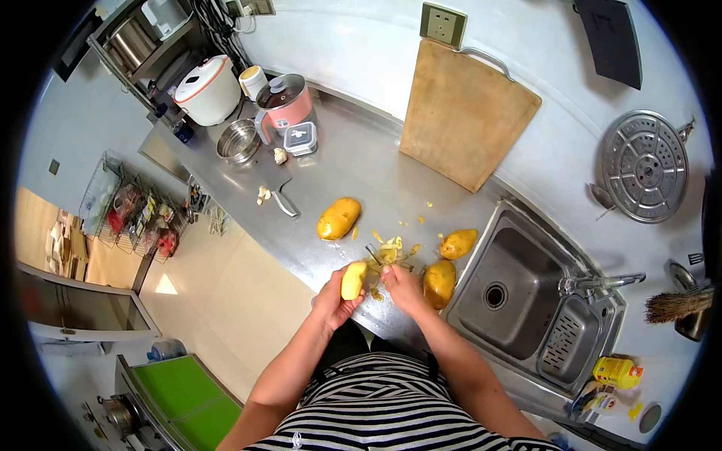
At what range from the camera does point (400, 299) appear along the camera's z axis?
0.42 m

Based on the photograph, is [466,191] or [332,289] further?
[466,191]

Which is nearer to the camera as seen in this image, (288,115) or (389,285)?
(389,285)

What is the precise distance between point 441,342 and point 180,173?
5.842 feet

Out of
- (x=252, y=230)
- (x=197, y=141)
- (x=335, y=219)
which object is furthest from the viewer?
(x=197, y=141)

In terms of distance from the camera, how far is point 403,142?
1.985ft

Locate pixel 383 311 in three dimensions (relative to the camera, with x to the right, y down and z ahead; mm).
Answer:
(38, 210, 550)

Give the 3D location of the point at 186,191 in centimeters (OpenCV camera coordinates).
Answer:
(-131.4, -26.0, 128.8)

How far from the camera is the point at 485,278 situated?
74.2 centimetres

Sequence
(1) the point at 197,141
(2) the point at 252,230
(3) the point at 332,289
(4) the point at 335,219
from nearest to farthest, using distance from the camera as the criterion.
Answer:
(3) the point at 332,289 < (4) the point at 335,219 < (2) the point at 252,230 < (1) the point at 197,141

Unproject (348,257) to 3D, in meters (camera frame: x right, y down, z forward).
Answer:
(-0.049, 0.077, 0.594)

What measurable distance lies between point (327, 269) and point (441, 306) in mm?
300

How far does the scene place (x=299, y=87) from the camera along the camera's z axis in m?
0.60

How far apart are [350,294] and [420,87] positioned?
458 millimetres

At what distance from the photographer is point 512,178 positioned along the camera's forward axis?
52.8 cm

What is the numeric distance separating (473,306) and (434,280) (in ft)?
1.16

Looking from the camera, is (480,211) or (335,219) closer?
(335,219)

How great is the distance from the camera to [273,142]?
715 millimetres

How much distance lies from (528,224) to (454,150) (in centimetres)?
33.6

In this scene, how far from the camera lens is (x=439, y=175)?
65.9 centimetres

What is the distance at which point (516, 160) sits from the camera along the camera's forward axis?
46.7 centimetres

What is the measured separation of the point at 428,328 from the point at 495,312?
19.75 inches

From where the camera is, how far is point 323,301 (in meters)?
0.40
